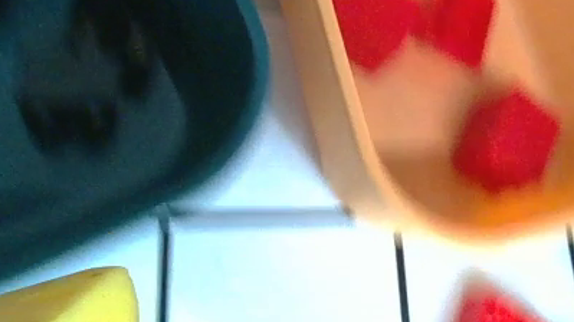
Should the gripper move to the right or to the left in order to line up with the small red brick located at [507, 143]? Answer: Right
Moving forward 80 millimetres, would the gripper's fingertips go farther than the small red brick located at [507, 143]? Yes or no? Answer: No
